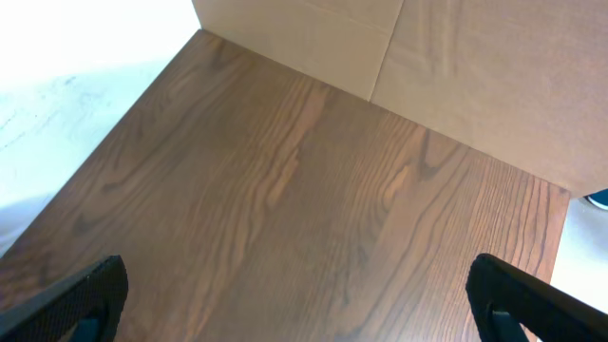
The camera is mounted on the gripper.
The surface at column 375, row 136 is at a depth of 58.5 cm.
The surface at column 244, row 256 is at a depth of 50.6 cm.
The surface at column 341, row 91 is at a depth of 62.2 cm.
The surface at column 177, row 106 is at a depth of 61.3 cm.
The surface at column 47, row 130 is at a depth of 48.7 cm.
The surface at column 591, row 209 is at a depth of 55.1 cm.
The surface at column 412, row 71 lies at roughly 48.8 cm from the camera.
